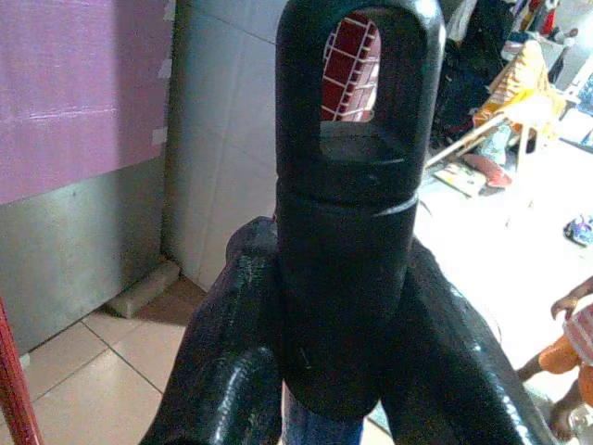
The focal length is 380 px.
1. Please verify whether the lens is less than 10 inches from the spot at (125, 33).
no
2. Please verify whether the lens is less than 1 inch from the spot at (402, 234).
no
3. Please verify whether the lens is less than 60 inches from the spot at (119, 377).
yes
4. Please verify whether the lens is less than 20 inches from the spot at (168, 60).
no
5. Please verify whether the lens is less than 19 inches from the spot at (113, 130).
no
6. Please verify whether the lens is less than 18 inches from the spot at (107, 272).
no
